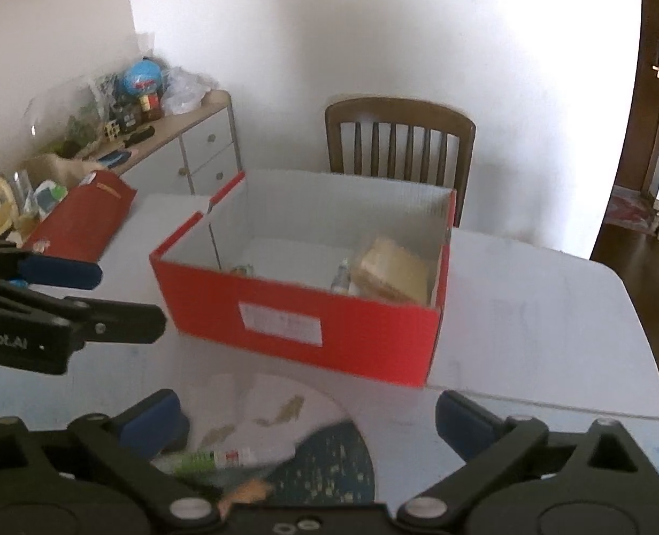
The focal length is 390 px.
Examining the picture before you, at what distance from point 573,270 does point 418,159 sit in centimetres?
76.9

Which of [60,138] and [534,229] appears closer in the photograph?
[60,138]

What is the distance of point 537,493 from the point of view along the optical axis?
5.3cm

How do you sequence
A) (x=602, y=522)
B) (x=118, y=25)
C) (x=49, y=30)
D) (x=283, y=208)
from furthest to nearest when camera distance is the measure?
(x=118, y=25)
(x=49, y=30)
(x=283, y=208)
(x=602, y=522)

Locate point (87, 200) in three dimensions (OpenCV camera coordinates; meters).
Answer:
(-0.425, -0.128, 0.606)

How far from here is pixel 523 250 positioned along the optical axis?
1.708 ft

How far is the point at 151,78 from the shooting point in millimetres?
1099

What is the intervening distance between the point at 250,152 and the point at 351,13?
59.7 cm

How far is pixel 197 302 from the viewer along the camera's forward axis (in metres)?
0.38

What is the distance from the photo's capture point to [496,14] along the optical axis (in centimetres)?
85.4

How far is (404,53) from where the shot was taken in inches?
39.81

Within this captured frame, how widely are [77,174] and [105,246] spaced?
1.069 feet

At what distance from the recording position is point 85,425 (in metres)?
0.07

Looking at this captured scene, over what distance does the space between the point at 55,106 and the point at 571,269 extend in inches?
47.02

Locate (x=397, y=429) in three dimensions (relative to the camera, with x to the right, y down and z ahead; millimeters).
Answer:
(60, 140, 322)

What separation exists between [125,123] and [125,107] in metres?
0.05

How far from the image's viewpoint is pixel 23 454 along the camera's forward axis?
56 millimetres

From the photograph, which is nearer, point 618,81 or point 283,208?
point 283,208

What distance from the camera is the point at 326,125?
1158 millimetres

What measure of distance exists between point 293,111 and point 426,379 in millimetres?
1073

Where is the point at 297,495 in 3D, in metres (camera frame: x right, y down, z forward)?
(-0.024, 0.179, 0.277)

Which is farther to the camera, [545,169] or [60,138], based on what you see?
[545,169]

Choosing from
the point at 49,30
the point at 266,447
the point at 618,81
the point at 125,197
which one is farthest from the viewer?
the point at 618,81
